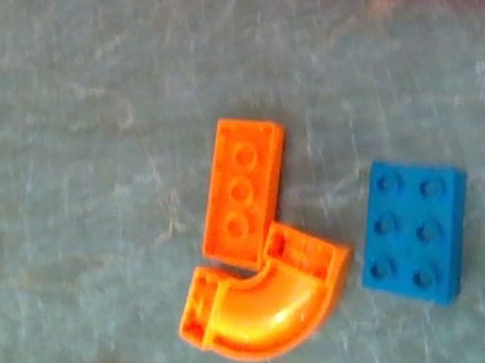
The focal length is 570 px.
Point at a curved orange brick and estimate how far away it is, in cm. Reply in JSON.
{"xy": [249, 320], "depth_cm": 24.6}
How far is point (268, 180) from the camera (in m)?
0.251
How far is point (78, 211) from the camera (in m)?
0.337
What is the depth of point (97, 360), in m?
0.310
